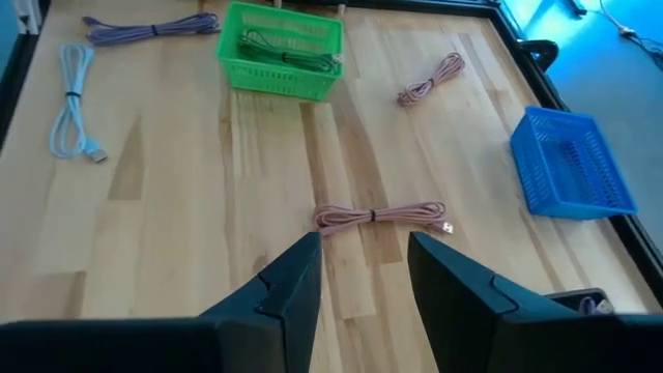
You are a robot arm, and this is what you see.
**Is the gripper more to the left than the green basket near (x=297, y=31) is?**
No.

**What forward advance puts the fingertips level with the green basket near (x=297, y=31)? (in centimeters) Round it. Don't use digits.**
Forty-two centimetres.

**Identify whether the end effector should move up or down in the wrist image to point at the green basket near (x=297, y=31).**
Up.

